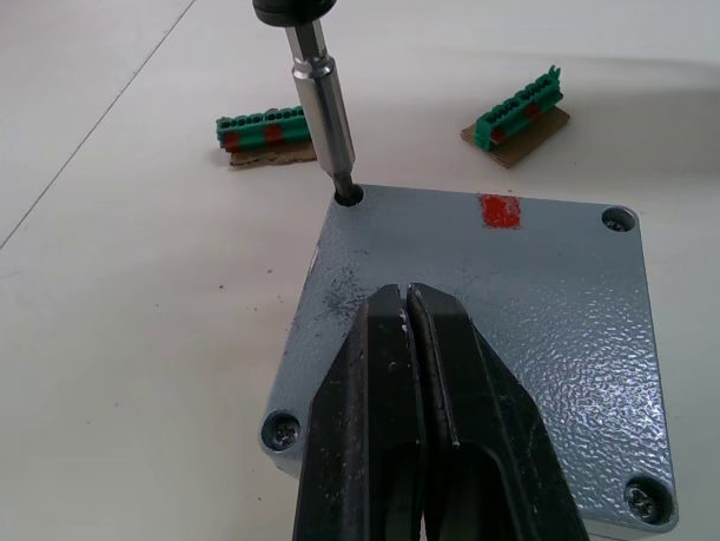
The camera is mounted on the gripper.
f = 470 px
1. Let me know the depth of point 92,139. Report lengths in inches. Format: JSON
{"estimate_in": 9.9}
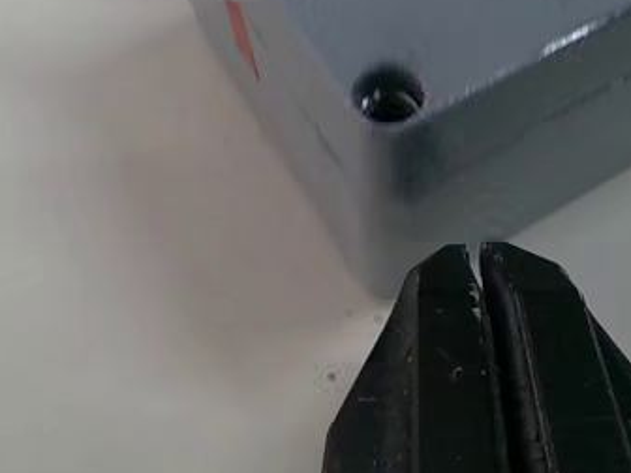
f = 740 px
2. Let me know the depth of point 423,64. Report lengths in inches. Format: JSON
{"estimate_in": 3.3}
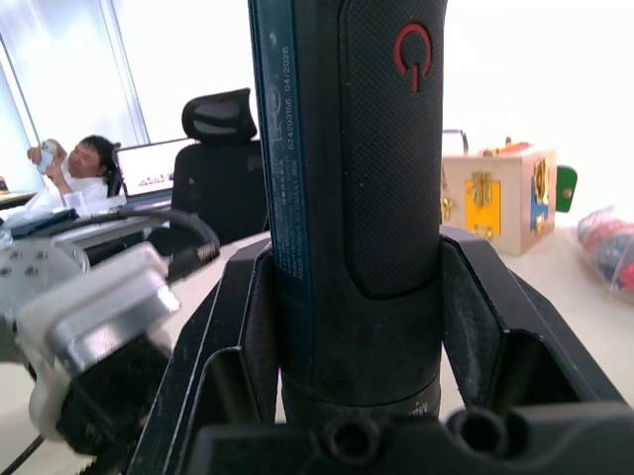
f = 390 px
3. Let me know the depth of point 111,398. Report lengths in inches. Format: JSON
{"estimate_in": 6.0}
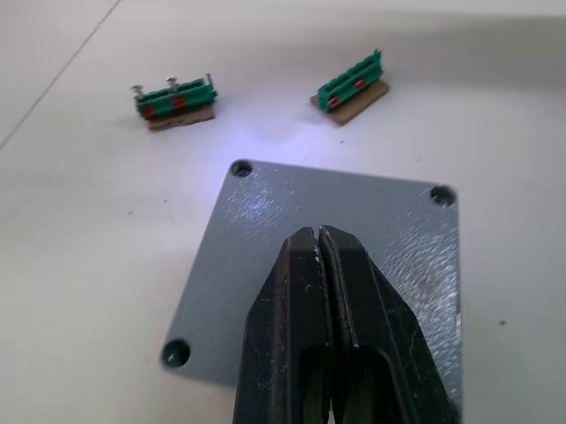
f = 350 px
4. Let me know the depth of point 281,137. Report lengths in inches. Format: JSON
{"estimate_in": 8.5}
